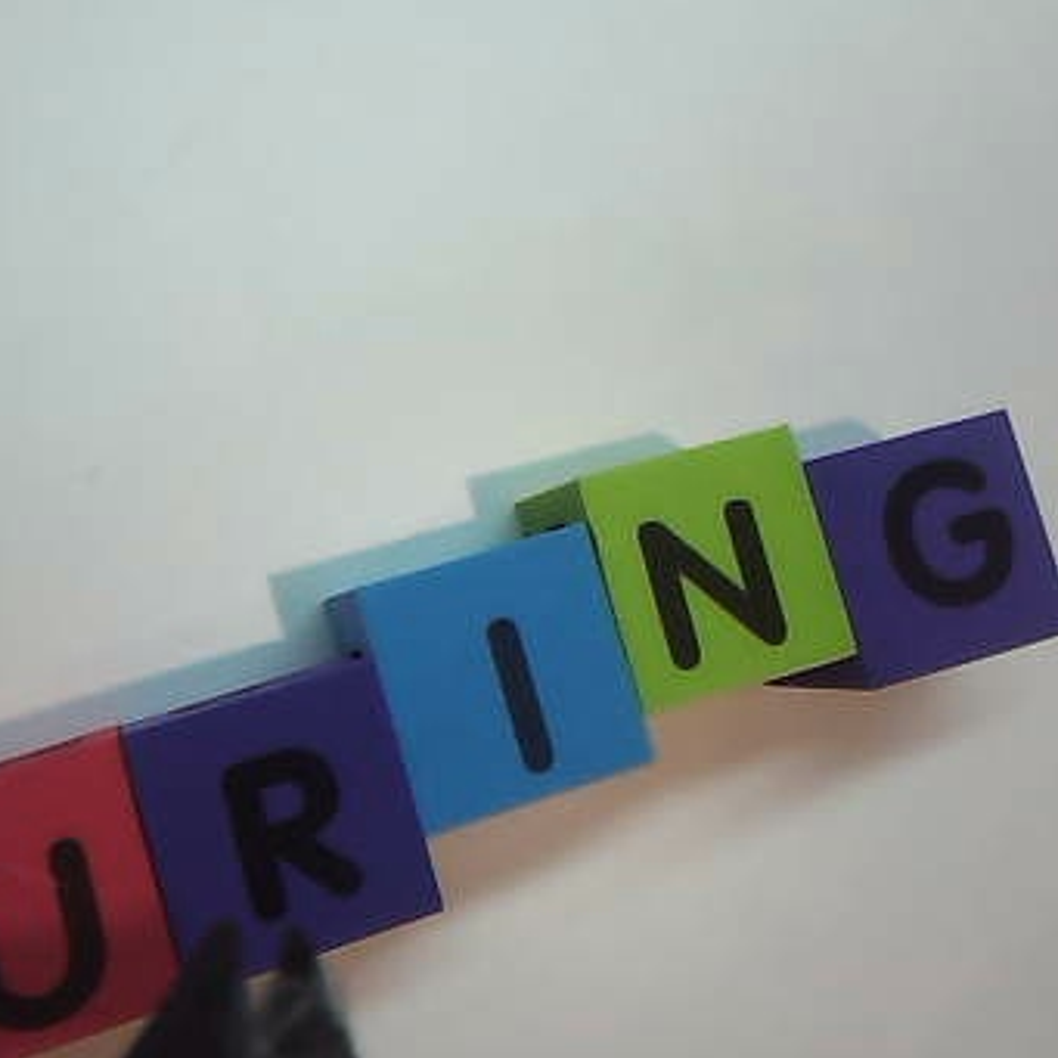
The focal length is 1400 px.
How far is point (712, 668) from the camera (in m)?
0.29
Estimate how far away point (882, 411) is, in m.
0.36
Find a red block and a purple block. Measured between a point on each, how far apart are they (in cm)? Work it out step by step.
Red block: at (4, 879), depth ≈ 25.9 cm
Purple block: at (274, 789), depth ≈ 26.9 cm
Difference in the image plane ≈ 5.0 cm
Depth difference = 26.9 − 25.9 = 1.0 cm
Straight-line distance = √(difference in the image plane² + depth difference²) = √(5.0² + 1.0²) = 5.1 cm
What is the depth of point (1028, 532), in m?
0.31
